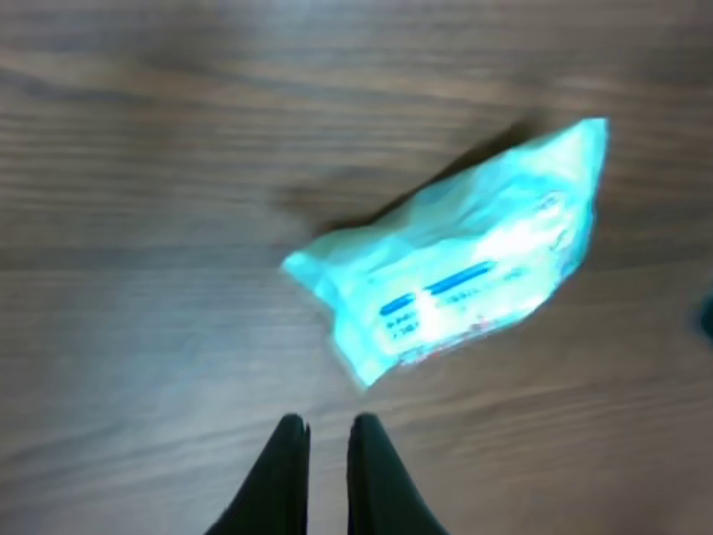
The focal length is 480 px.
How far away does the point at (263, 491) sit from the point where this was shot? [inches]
2.5 in
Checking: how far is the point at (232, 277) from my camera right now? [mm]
209 mm
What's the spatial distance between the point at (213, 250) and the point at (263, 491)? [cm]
15.1 cm
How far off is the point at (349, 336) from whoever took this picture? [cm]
20.6 cm
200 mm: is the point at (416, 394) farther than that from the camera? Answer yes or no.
yes
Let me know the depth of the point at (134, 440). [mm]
233 mm
